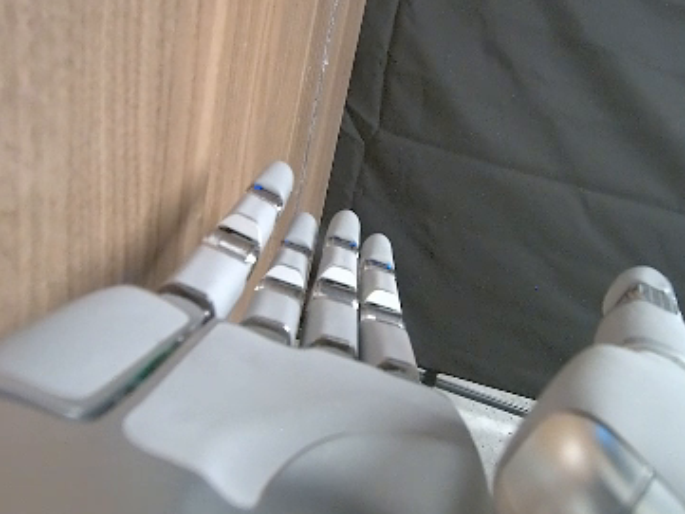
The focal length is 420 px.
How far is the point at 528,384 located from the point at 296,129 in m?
0.682

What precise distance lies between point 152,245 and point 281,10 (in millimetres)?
154

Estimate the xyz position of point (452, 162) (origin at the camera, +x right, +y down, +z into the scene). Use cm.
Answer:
(18.7, -14.7, 68.6)

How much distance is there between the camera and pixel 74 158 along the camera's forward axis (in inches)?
4.54

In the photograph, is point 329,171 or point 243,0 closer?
point 243,0

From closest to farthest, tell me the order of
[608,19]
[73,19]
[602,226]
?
[73,19]
[608,19]
[602,226]

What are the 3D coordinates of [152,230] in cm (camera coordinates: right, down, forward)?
(-6.9, -0.9, 16.5)

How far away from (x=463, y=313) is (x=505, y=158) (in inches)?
10.50

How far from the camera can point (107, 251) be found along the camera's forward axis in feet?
0.460

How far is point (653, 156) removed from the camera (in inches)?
26.68

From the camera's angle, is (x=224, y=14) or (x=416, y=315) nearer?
(x=224, y=14)

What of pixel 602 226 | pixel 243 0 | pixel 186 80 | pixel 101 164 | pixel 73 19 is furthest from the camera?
pixel 602 226

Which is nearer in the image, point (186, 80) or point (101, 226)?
point (101, 226)

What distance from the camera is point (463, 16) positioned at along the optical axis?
0.628 m

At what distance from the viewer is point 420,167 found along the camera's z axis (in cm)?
68.9

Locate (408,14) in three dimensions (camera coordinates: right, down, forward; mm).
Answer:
(104, -343, 628)

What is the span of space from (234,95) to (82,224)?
0.108 metres

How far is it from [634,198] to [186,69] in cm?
78.8

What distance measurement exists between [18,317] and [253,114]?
16.0cm

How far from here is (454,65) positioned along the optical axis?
25.44 inches

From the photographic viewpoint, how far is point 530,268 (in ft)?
2.402

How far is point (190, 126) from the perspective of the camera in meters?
0.173

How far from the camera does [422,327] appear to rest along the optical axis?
76.9 cm
